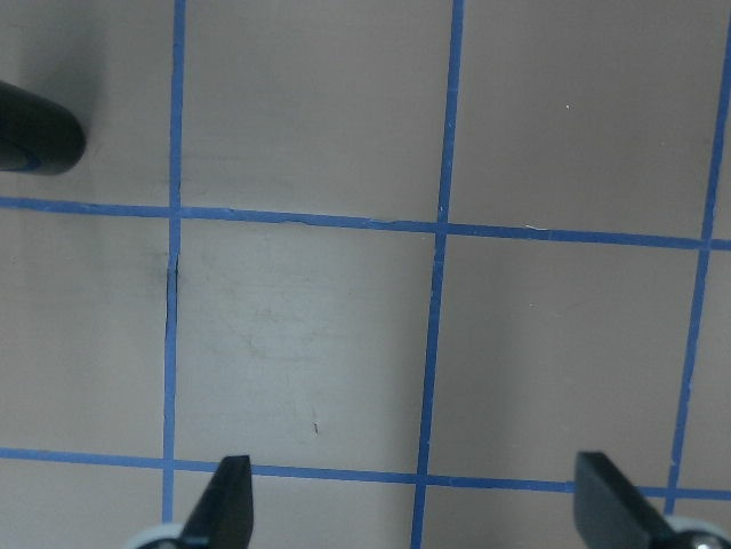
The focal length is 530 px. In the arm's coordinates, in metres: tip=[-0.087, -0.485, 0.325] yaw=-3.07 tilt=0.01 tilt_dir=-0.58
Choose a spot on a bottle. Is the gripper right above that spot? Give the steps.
Bottle: pixel (41, 136)
Going straight down, the gripper lands at: (386, 304)
Error right in the picture ≈ -0.272 m
Error up in the picture ≈ 0.143 m
Picture right, in the arm's axes = (cos(yaw), sin(yaw)) = (cos(-3.07), sin(-3.07)) = (-0.997, -0.072)
Picture up, in the arm's axes = (-sin(yaw), cos(yaw)) = (0.072, -0.997)
Move = error right · picture right + error up · picture up = -0.272 · (-0.997, -0.072) + 0.143 · (0.072, -0.997) = (0.281, -0.123) m
New position = tip + move = (-0.087, -0.485) + (0.281, -0.123) = (0.194, -0.608) m
Length of the move = √(0.281² + (-0.123)²) = 0.307 m
Lined up (within 0.02 m)? 0.307 ≥ 0.02, so no
